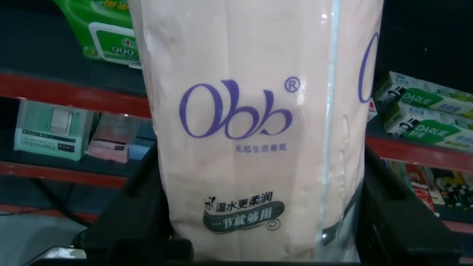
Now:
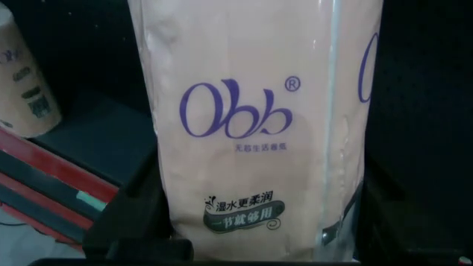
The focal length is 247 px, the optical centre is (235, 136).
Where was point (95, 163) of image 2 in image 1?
[10, 62]
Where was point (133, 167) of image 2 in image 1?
[55, 59]
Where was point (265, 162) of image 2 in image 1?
moved
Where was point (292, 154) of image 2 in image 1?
moved
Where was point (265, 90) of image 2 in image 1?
moved
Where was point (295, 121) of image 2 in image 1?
moved
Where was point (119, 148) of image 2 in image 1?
[34, 46]
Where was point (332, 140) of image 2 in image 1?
moved
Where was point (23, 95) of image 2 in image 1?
out of view
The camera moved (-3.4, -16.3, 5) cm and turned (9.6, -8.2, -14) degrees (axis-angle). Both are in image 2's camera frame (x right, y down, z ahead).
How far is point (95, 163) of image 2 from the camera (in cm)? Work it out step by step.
Match in image 1: (10, 62)
Lens distortion: small
Corrected for the turn = (10, 62) rotated by (-9.6, 8.2, 14) degrees = (91, 70)
Shift in y = 70 − 163 = -93 px
Pixels from centre = 70 − 136 = -66 px
Depth = (focal length × move down − pixels from centre × move ahead) ÷ shift = (247 × (-16.3) − (-66) × 5) ÷ (-93) = (-4026.1 − (-330)) ÷ (-93) = -3696.1 ÷ (-93) = 39.7 cm
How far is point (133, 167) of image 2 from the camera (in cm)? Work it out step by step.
Match in image 1: (55, 59)
Lens distortion: small
Corrected for the turn = (55, 59) rotated by (-9.6, 8.2, 14) degrees = (126, 75)
Shift in y = 75 − 167 = -92 px
Pixels from centre = 75 − 136 = -61 px
Depth = (focal length × move down − pixels from centre × move ahead) ÷ shift = (247 × (-16.3) − (-61) × 5) ÷ (-92) = (-4026.1 − (-305)) ÷ (-92) = -3721.1 ÷ (-92) = 40.4 cm
